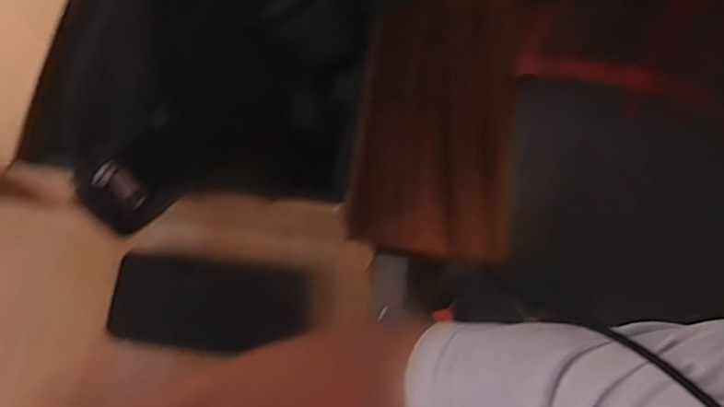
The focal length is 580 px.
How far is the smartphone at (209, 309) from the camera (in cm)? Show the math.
Opposite edges: (111, 296), (309, 317)
Physical size across the line of sight ≈ 18.2 cm
Apparent size = √((309 − 111)² + (317 − 296)²) = 199 px
Depth = focal length × physical size / apparent size = 580 × 18.2 / 199 = 53.0 cm
